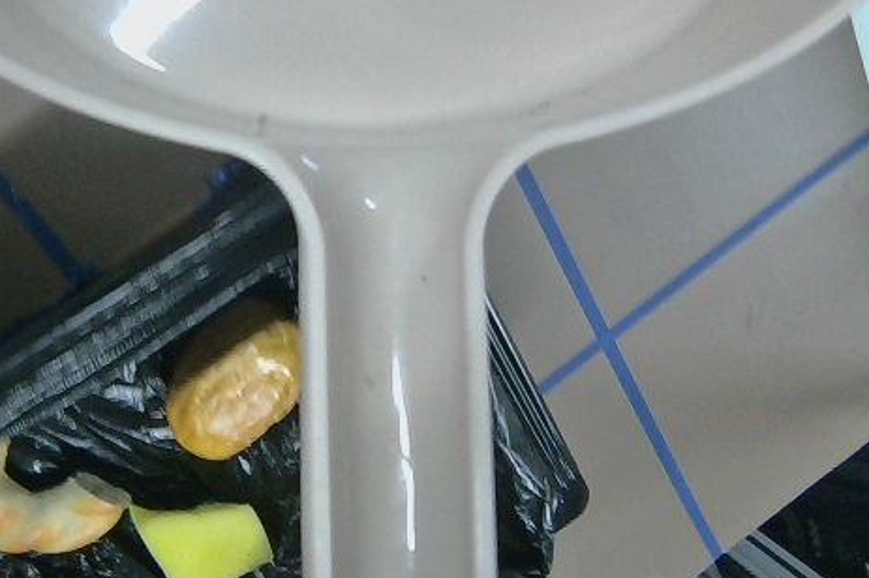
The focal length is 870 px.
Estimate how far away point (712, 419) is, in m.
0.63
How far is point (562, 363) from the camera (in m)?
0.57
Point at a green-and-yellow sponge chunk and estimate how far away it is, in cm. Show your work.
Position in the image: (203, 547)
Opposite edges: (155, 561), (247, 505)
Apparent size = √((247 − 155)² + (561 − 505)²) = 108 px
Physical size ≈ 5.5 cm
Depth = focal length × physical size / apparent size = 870 × 5.5 / 108 = 44.3 cm
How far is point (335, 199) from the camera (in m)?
0.15
